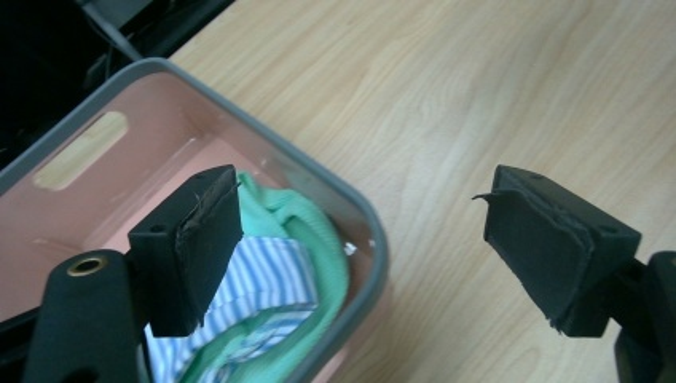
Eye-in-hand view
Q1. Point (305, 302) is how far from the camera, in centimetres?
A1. 20.6 centimetres

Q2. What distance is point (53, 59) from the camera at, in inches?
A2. 52.5 inches

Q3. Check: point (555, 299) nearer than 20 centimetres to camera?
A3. yes

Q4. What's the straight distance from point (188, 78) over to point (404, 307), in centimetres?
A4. 21.4 centimetres

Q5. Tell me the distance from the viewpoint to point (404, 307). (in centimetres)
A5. 21.8 centimetres

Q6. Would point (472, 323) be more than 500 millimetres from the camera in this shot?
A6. no

